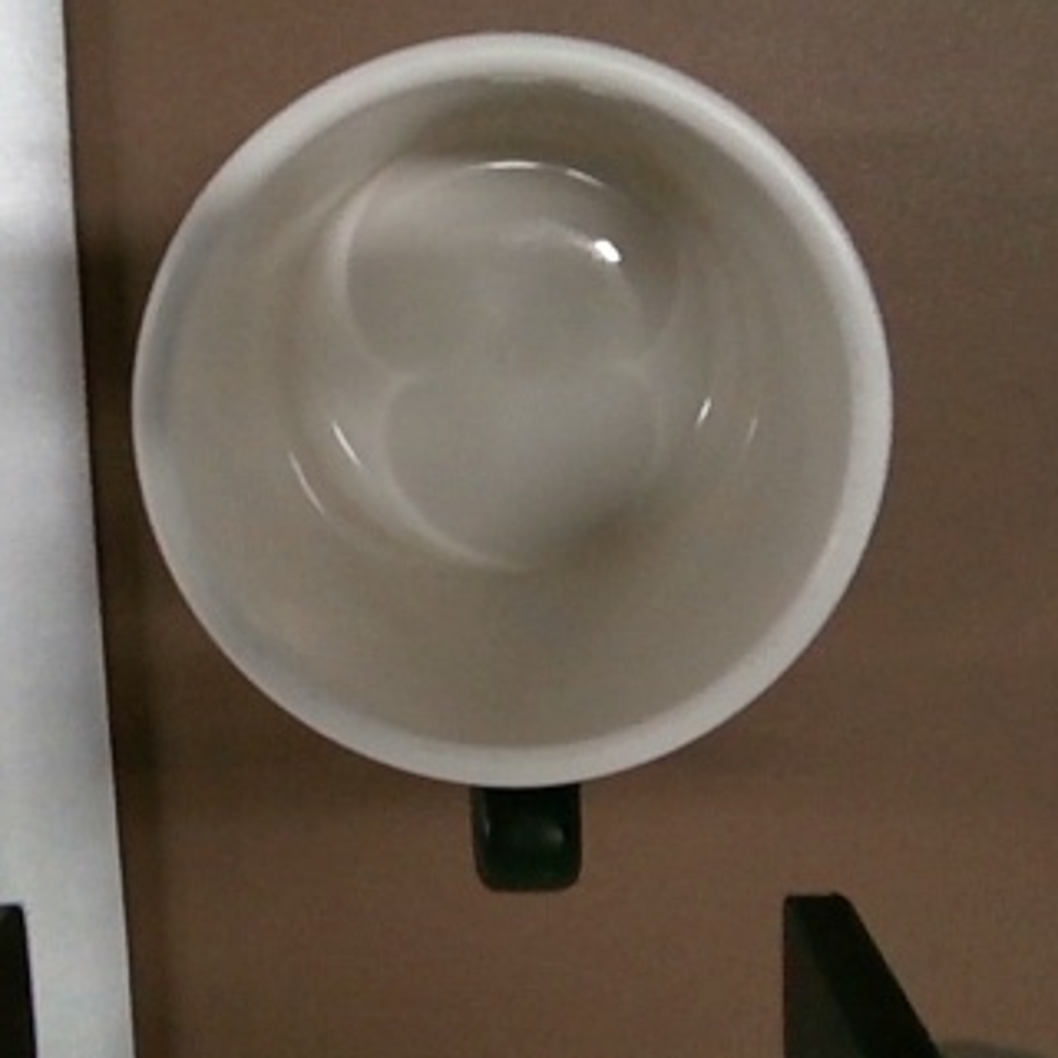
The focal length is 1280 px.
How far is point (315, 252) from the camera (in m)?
0.24
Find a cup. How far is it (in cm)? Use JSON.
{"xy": [510, 362], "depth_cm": 24.3}
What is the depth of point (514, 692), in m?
0.20
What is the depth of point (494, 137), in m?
0.23
